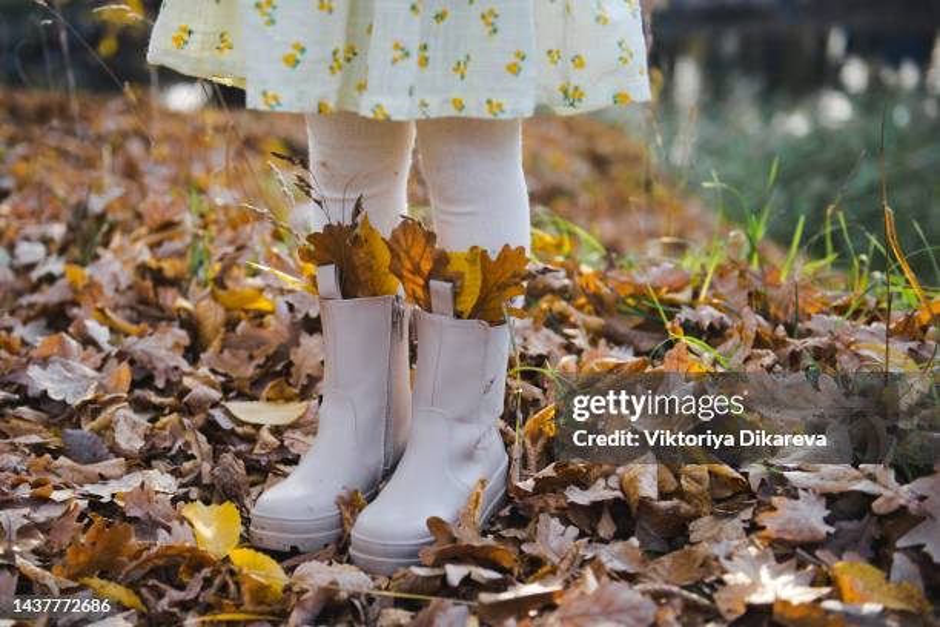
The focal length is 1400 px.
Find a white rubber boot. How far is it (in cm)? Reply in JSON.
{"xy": [344, 423], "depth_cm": 106.9}
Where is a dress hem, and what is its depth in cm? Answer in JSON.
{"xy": [410, 103], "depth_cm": 95.5}
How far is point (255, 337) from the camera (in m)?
1.375
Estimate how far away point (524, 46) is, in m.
0.963
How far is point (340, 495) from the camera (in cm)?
105.6
